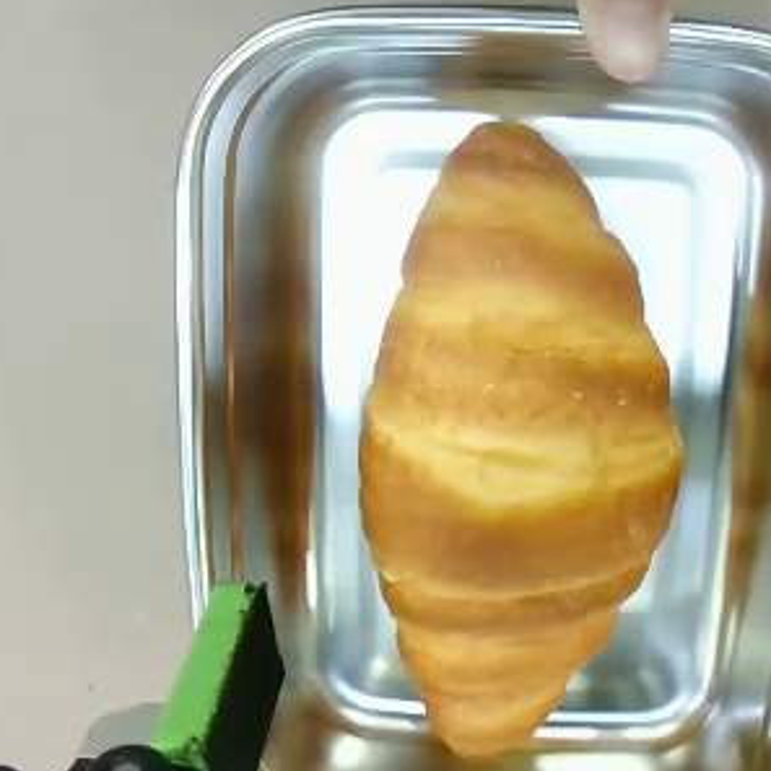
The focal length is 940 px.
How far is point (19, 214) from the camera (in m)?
0.22
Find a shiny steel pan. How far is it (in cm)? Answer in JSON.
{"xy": [255, 195], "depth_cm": 18.4}
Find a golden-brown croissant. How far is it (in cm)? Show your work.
Pixel: (515, 429)
Endpoints: (362, 442), (681, 442)
Apparent span = 681 - 362 = 319 px
Real span: about 6.6 cm
Depth = focal length * real span / apparent span = 940 * 6.6 / 319 = 19.4 cm
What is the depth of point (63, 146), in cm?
21.6
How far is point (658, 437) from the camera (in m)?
0.19
